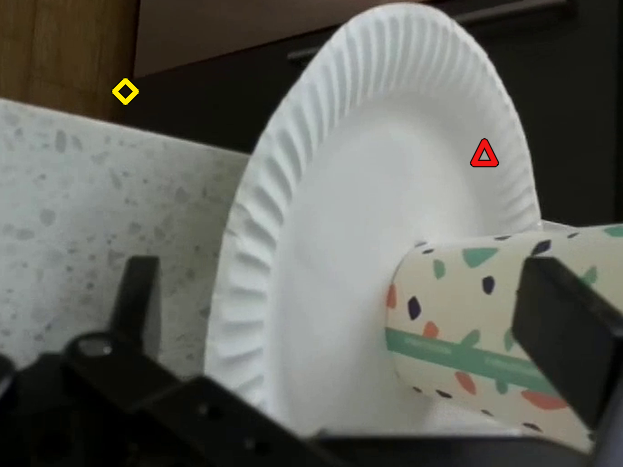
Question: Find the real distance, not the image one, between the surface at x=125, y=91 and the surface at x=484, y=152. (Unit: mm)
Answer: About 971mm.

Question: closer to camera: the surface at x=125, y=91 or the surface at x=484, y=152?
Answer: The surface at x=484, y=152.

